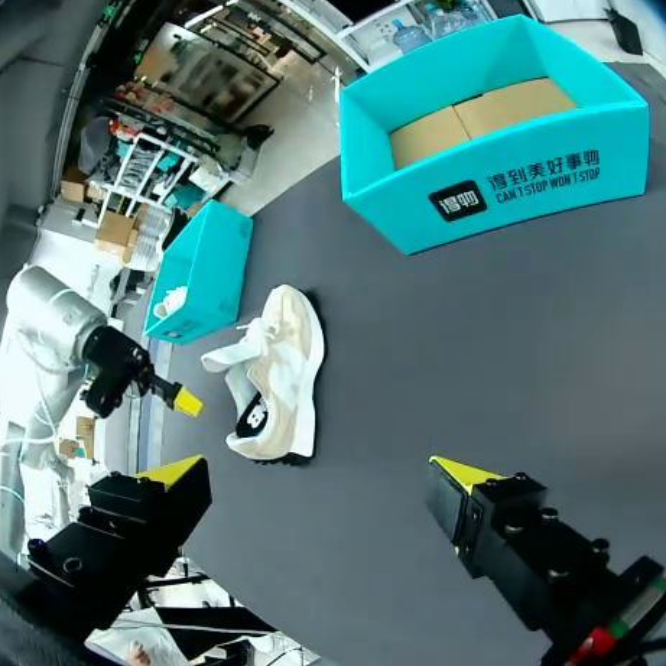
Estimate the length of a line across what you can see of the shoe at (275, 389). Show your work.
Actual size ≈ 20.6 cm
Edge pixels: (254, 321), (295, 452)
Apparent size = √((295 - 254)² + (452 - 321)²) = 137 px
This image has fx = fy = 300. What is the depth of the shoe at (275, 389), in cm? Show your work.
Distance from the camera = focal length · actual size / apparent size = 300 · 20.6 / 137 = 45.1 cm
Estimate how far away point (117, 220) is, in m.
2.211
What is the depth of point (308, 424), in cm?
43.9
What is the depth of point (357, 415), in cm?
40.5
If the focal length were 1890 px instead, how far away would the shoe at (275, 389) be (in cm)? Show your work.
Distance from the camera = focal length · actual size / apparent size = 1890 · 20.6 / 137 = 284.2 cm
